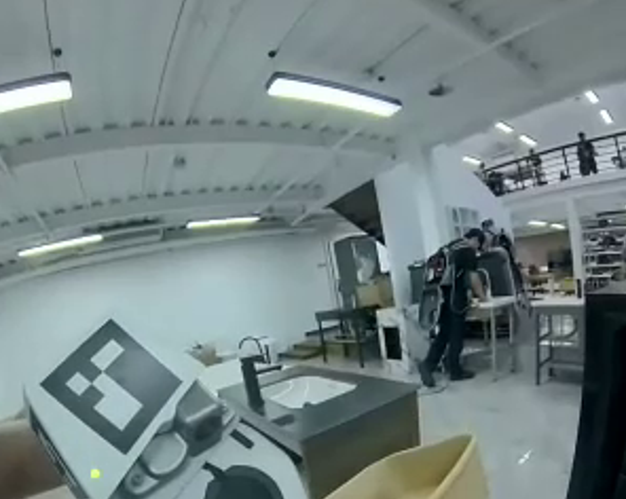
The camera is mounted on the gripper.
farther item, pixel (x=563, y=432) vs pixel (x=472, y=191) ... Pixel (x=472, y=191).
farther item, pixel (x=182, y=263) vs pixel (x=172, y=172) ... Pixel (x=182, y=263).
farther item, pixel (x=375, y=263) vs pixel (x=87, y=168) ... Pixel (x=375, y=263).
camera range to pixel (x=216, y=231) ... 16.1ft.
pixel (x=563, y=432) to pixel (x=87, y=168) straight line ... 15.6ft.
